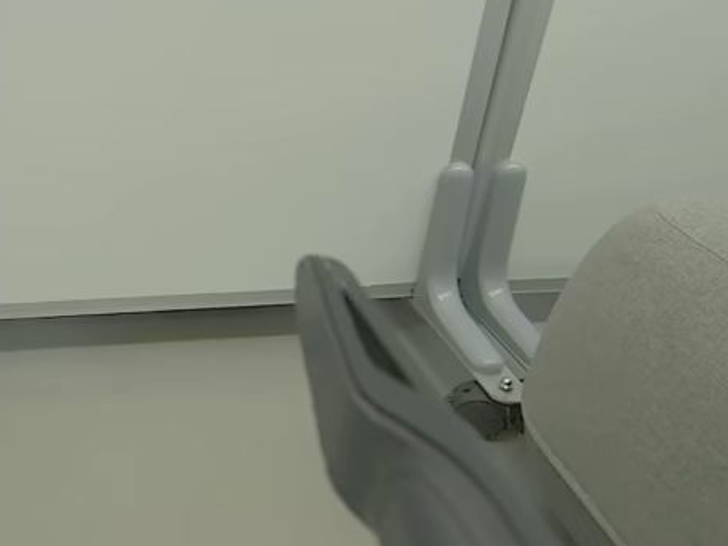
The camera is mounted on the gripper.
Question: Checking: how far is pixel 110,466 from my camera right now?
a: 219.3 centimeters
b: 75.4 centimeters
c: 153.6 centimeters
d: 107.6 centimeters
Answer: b

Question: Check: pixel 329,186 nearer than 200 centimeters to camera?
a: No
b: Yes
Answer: b

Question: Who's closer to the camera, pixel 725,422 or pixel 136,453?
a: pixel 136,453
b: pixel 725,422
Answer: b

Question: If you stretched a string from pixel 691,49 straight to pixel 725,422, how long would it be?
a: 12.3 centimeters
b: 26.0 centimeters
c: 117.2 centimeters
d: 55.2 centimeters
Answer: d

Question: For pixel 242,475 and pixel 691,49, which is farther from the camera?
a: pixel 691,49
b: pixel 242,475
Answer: a

